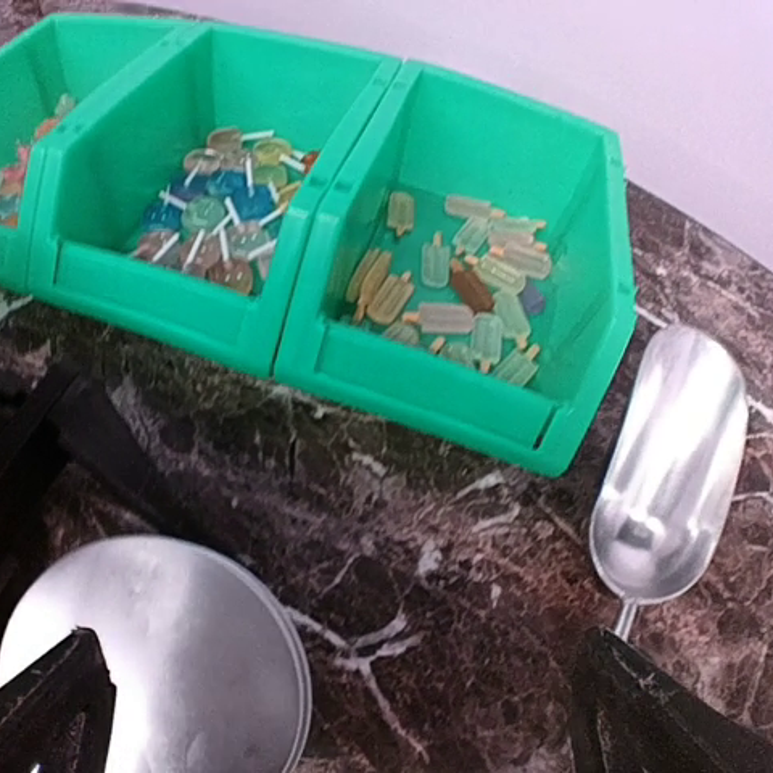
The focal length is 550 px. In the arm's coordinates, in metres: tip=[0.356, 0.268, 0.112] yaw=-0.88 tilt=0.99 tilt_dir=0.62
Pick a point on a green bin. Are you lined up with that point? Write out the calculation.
Green bin: at (446, 132)
Going straight down, the gripper lands at: (309, 677)
Offset right in the picture ≈ 0.065 m
Offset up in the picture ≈ 0.258 m
Picture right, in the arm's axes = (cos(yaw), sin(yaw)) = (cos(-0.88), sin(-0.88)) = (0.637, -0.771)
Picture up, in the arm's axes = (-sin(yaw), cos(yaw)) = (0.771, 0.637)
Move = offset right · picture right + offset up · picture up = 0.065 · (0.637, -0.771) + 0.258 · (0.771, 0.637) = (0.240, 0.114) m
New position = tip + move = (0.356, 0.268) + (0.240, 0.114) = (0.596, 0.382) m
Length of the move = √(0.240² + 0.114²) = 0.266 m
Lined up (within 0.02 m)? 0.266 ≥ 0.02, so no
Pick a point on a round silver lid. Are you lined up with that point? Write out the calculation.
Round silver lid: at (203, 653)
Going straight down, the gripper lands at: (309, 677)
Offset right in the picture ≈ -0.029 m
Offset up in the picture ≈ 0.004 m
Picture right, in the arm's axes = (cos(yaw), sin(yaw)) = (cos(-0.88), sin(-0.88)) = (0.637, -0.771)
Picture up, in the arm's axes = (-sin(yaw), cos(yaw)) = (0.771, 0.637)
Move = offset right · picture right + offset up · picture up = -0.029 · (0.637, -0.771) + 0.004 · (0.771, 0.637) = (-0.015, 0.025) m
New position = tip + move = (0.356, 0.268) + (-0.015, 0.025) = (0.341, 0.293) m
Length of the move = √((-0.015)² + 0.025²) = 0.029 m
Lined up (within 0.02 m)? 0.029 ≥ 0.02, so no
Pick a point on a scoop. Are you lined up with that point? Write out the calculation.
Scoop: at (669, 483)
Going straight down, the gripper lands at: (309, 677)
Offset right in the picture ≈ 0.138 m
Offset up in the picture ≈ 0.062 m
Picture right, in the arm's axes = (cos(yaw), sin(yaw)) = (cos(-0.88), sin(-0.88)) = (0.637, -0.771)
Picture up, in the arm's axes = (-sin(yaw), cos(yaw)) = (0.771, 0.637)
Move = offset right · picture right + offset up · picture up = 0.138 · (0.637, -0.771) + 0.062 · (0.771, 0.637) = (0.136, -0.067) m
New position = tip + move = (0.356, 0.268) + (0.136, -0.067) = (0.492, 0.201) m
Length of the move = √(0.136² + (-0.067)²) = 0.152 m
Lined up (within 0.02 m)? 0.152 ≥ 0.02, so no
